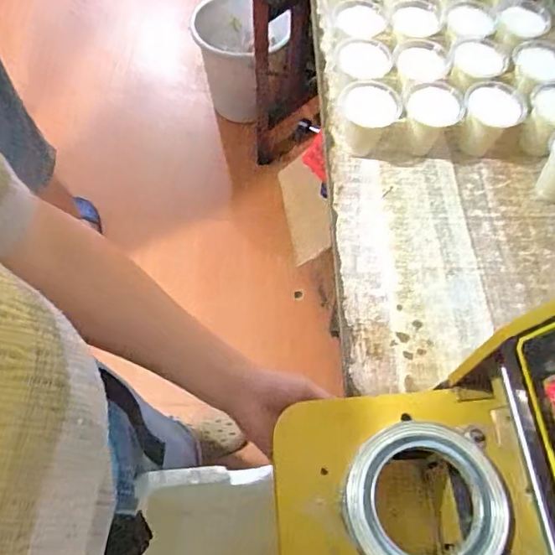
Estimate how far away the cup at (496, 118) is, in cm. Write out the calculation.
Edge pixels: (482, 81), (482, 156)
True span ≈ 11.8 cm
Span in the image = 156 - 81 = 75 px
Focal length ≈ 510 px
Distance from the camera = focal length × true span / span in the image = 510 × 11.8 / 75 = 80.2 cm
